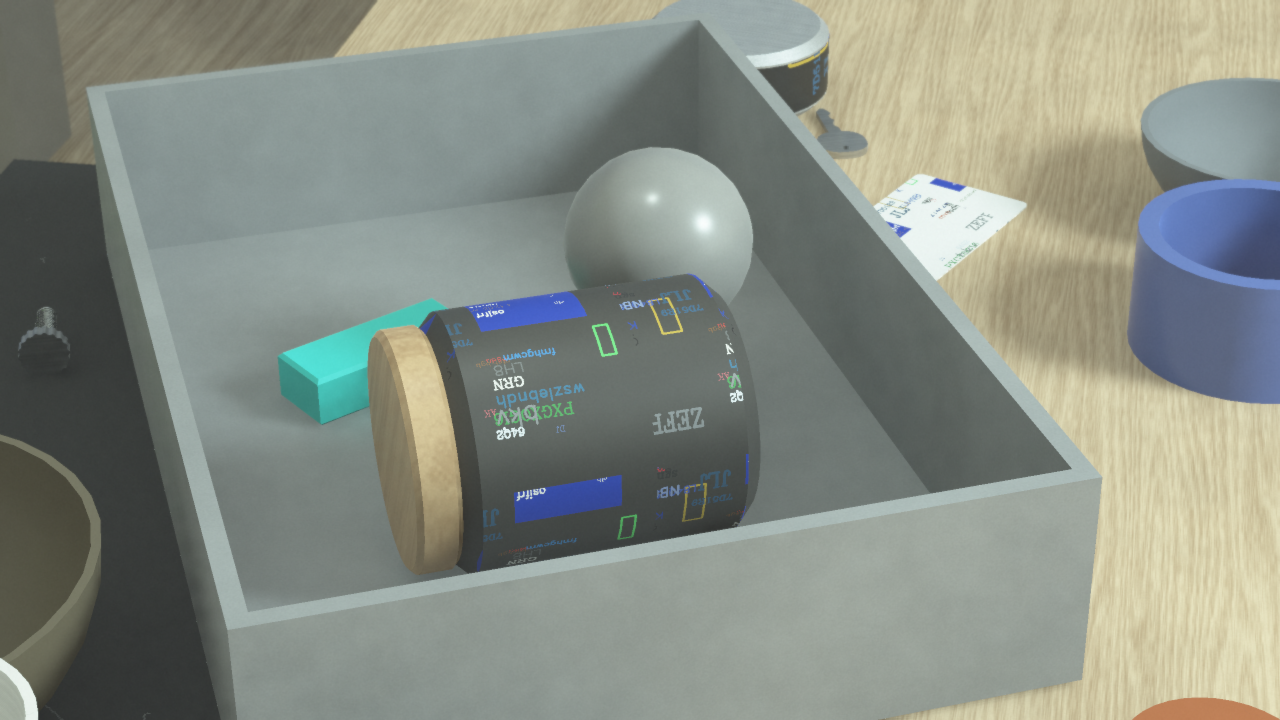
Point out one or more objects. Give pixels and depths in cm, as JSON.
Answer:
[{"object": "key", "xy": [840, 139], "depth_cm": 112.4}, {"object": "card", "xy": [945, 219], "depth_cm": 106.0}]

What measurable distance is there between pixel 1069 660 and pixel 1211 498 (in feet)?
0.415

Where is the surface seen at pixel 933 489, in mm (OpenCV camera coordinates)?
(101, 45, 866)

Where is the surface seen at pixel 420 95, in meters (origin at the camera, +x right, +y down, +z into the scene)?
(-0.090, -0.109, 1.034)

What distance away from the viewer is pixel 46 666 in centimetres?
70.9

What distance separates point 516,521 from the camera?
78.6 centimetres

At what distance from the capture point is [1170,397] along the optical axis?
0.934m

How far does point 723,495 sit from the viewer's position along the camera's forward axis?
80.5cm

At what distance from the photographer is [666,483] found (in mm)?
796

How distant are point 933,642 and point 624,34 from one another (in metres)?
0.376

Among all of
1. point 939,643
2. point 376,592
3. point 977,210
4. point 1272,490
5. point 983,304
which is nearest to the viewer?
point 376,592

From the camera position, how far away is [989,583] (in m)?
0.752

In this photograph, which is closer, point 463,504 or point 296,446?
point 463,504

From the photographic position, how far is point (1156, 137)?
1066 millimetres

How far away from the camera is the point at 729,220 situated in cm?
86.6

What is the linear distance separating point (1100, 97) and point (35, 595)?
23.24 inches

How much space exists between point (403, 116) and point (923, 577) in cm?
38.2

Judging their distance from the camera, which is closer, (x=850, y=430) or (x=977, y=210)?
(x=850, y=430)
